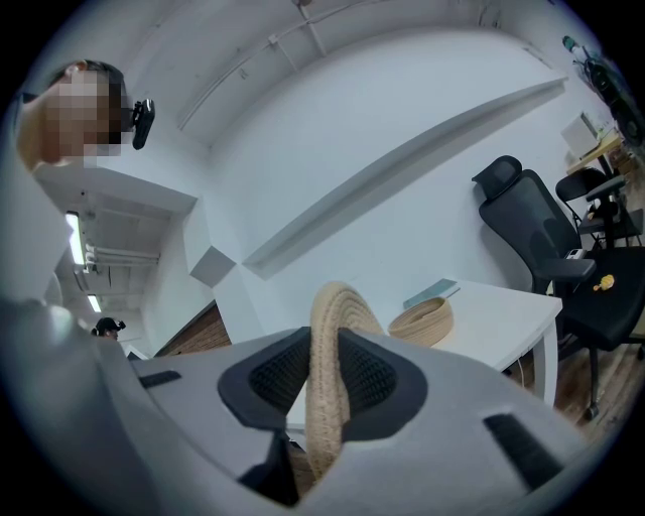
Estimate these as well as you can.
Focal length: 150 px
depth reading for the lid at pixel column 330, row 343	9.9 cm
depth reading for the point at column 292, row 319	98.3 cm
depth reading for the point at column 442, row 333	34.3 cm
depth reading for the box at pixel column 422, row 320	36.4 cm
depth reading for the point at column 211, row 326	136.2 cm
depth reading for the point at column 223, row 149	125.0 cm
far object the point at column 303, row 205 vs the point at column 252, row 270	the point at column 252, row 270
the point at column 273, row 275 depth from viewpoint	106.2 cm
